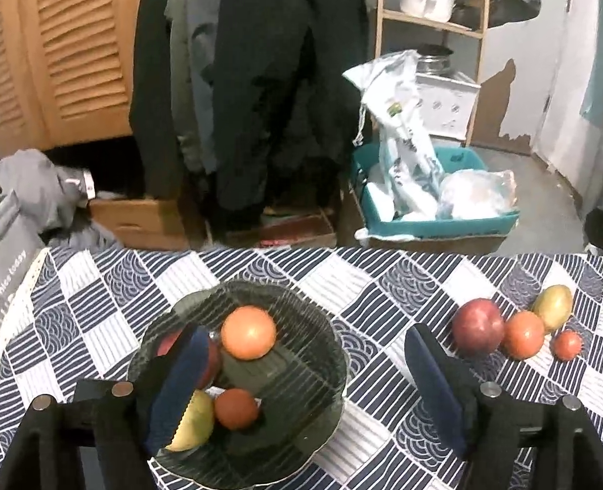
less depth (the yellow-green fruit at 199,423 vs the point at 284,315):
yellow-green fruit at 199,423
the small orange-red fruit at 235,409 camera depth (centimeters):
27.3
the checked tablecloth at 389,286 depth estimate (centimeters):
40.6
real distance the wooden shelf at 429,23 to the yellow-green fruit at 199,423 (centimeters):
88.6
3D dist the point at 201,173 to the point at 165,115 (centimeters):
14.8
